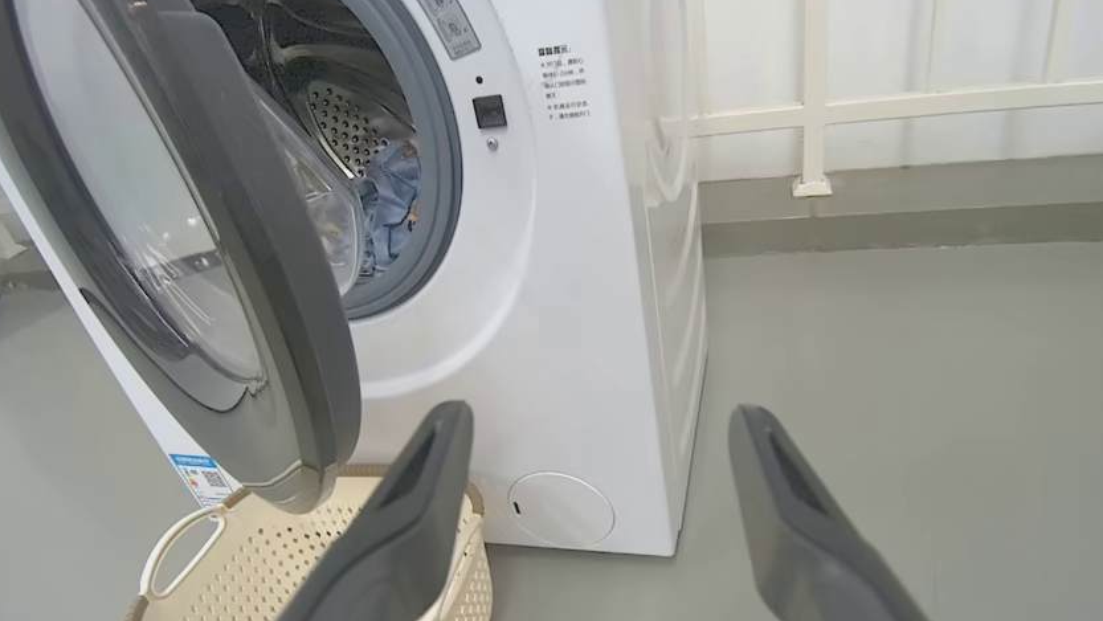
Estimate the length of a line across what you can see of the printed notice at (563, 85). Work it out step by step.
Physical span ≈ 4.7 cm
Edges: (559, 44), (568, 120)
Span in the image = √((568 - 559)² + (120 - 44)²) = 77 px
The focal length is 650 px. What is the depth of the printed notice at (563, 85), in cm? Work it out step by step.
Depth = focal length · physical span / span in the image = 650 · 4.7 / 77 = 39.7 cm
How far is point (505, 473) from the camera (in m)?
0.61
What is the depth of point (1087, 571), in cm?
56.2
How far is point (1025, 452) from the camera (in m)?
0.70
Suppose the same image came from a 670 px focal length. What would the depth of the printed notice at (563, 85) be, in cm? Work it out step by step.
Depth = focal length · physical span / span in the image = 670 · 4.7 / 77 = 40.9 cm
